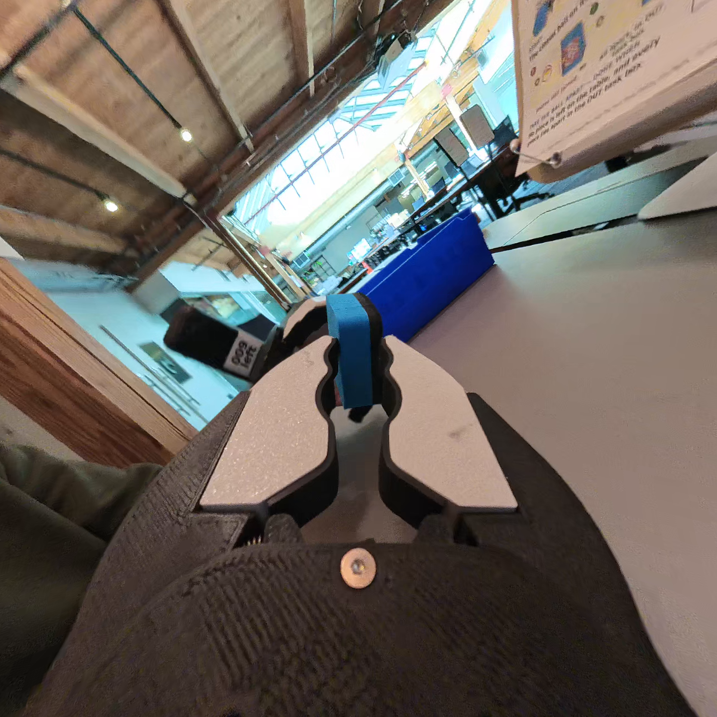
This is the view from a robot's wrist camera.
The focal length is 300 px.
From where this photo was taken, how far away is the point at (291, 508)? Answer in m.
0.067

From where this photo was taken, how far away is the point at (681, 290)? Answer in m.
0.200

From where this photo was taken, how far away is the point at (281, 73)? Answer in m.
4.134

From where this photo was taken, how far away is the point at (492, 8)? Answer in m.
4.997

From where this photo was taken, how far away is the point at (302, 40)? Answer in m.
3.641

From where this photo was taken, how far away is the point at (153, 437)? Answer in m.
0.820

